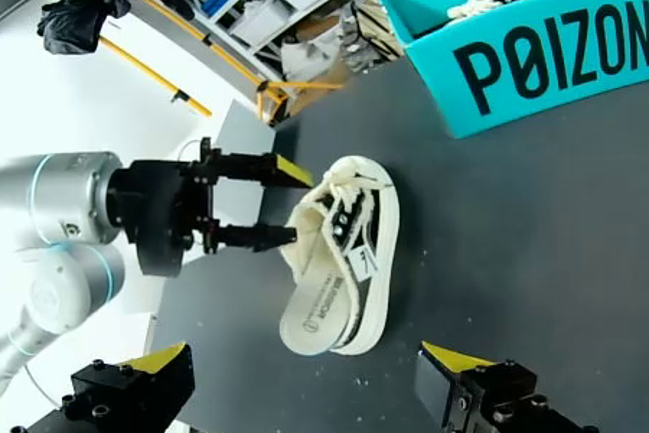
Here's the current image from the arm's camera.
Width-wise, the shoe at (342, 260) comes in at 128 millimetres.
